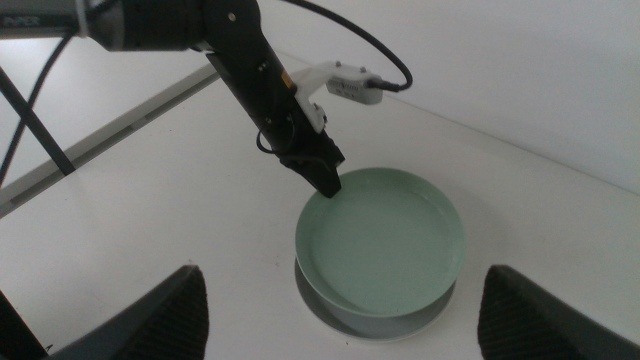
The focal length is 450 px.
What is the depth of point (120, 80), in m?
0.874
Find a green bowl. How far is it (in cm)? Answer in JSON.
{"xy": [385, 240], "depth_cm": 51.0}
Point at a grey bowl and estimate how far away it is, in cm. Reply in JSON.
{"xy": [335, 310], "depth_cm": 49.9}
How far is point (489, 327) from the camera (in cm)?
11.3
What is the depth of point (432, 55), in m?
0.656
